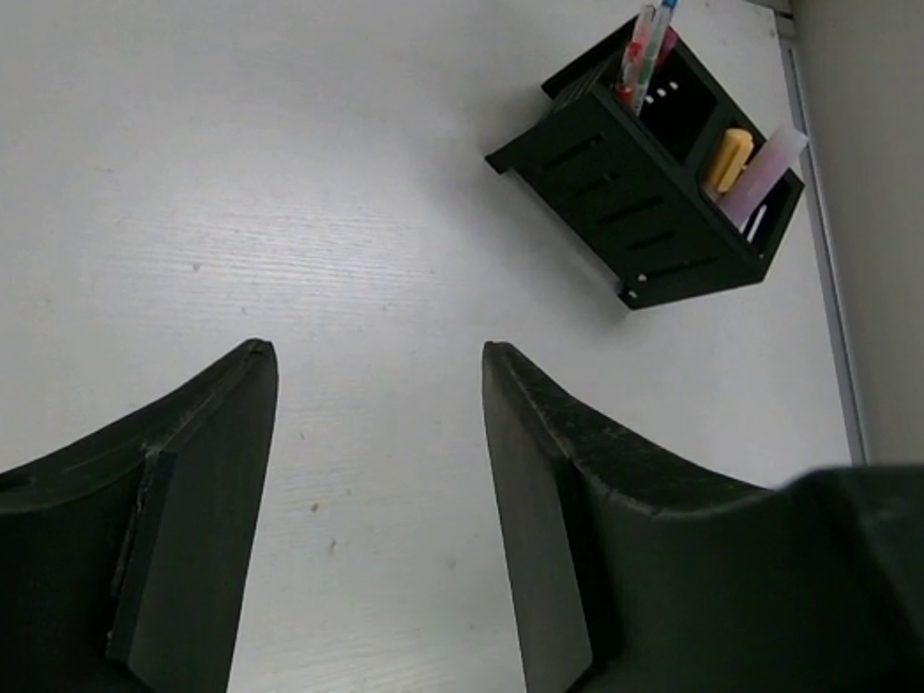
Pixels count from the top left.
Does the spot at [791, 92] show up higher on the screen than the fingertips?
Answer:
yes
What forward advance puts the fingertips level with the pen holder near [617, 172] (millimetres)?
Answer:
284
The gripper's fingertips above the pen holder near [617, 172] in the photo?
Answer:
no
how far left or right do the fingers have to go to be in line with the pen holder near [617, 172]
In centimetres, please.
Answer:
15.8 to the right
